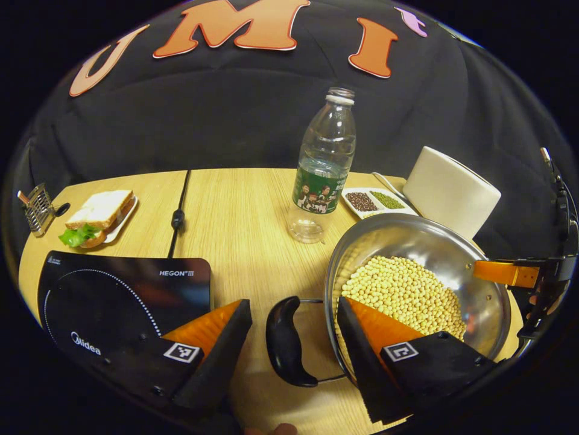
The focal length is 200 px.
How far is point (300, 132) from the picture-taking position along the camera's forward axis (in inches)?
17.77

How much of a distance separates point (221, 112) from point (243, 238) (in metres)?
0.344

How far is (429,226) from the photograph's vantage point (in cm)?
21.0

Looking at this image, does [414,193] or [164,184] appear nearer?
[164,184]

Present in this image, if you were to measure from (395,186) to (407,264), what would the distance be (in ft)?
1.124

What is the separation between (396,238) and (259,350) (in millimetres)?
214

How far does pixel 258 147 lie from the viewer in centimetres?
45.6

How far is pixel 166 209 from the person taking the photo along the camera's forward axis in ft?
0.863

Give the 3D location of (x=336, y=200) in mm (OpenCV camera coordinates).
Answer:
(48, -20, 194)

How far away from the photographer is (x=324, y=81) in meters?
0.355

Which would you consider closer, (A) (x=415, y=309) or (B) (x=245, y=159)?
(A) (x=415, y=309)

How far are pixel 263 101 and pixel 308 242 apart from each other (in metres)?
0.376

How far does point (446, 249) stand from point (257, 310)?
262mm

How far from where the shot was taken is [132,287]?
0.367ft

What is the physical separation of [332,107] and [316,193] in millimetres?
93

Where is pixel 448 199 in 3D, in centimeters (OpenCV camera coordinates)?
(29.9, -4.1, 27.0)

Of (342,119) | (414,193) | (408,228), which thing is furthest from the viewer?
(414,193)

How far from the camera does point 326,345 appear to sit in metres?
0.140

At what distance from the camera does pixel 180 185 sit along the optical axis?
0.326m

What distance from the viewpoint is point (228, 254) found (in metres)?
0.218

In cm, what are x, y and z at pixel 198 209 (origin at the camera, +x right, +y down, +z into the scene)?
(-14.1, -1.4, 27.6)

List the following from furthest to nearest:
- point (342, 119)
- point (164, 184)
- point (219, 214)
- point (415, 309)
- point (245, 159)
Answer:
point (245, 159), point (164, 184), point (219, 214), point (415, 309), point (342, 119)

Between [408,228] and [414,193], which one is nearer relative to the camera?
[408,228]
